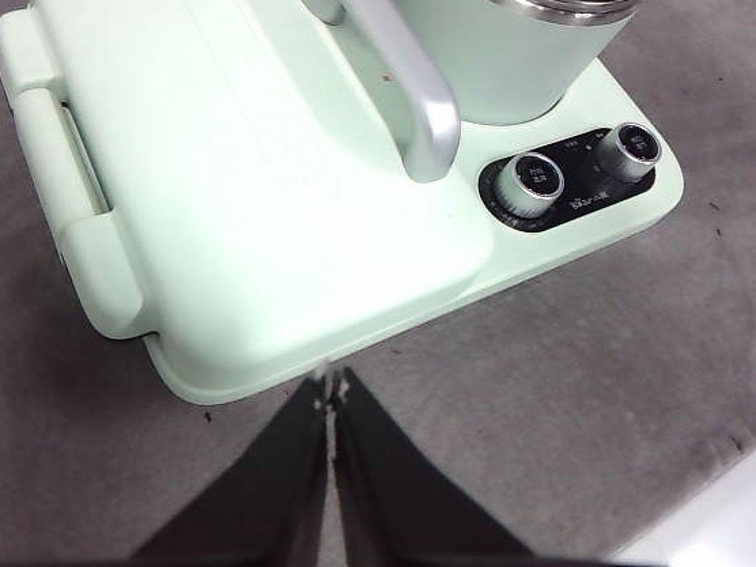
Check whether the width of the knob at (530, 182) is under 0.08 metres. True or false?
true
